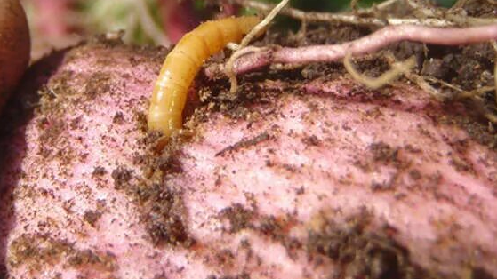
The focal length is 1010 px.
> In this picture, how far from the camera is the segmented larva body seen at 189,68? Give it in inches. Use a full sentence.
The segmented larva body seen at 189,68 appears at a camera distance of 3.3 in.
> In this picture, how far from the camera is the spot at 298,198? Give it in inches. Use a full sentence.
The spot at 298,198 appears at a camera distance of 3.1 in.
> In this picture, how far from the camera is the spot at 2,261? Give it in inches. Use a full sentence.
The spot at 2,261 appears at a camera distance of 3.3 in.
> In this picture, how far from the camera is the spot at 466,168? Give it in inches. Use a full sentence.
The spot at 466,168 appears at a camera distance of 3.2 in.
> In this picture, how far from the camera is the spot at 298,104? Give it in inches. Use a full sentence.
The spot at 298,104 appears at a camera distance of 3.3 in.
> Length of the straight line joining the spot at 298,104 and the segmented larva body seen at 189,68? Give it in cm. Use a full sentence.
The distance of the spot at 298,104 from the segmented larva body seen at 189,68 is about 0.9 cm.
